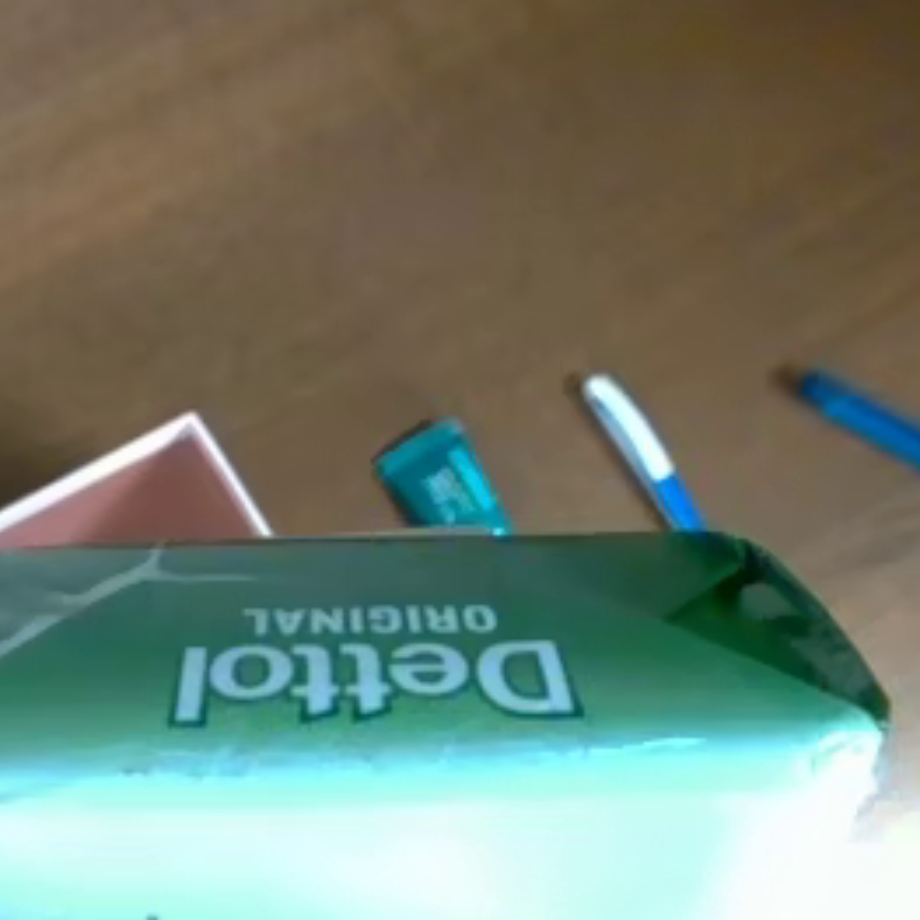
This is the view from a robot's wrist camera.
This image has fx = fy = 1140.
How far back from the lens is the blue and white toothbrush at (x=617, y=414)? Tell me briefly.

The depth is 44.8 cm.

